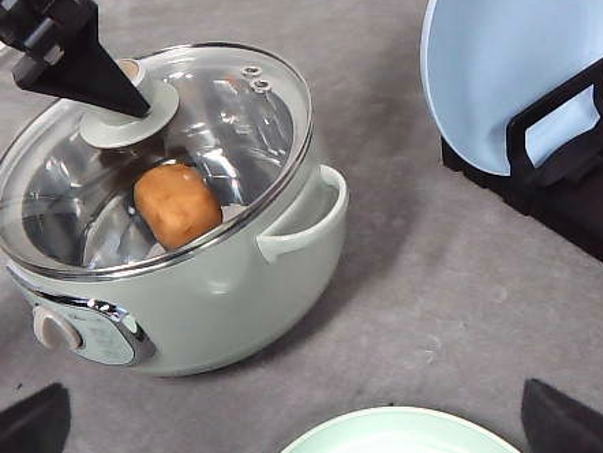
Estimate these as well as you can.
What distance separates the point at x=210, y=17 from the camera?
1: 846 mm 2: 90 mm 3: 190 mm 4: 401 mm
1
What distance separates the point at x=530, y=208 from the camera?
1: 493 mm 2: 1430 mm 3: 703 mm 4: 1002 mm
1
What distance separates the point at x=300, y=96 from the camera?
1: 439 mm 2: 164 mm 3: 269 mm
1
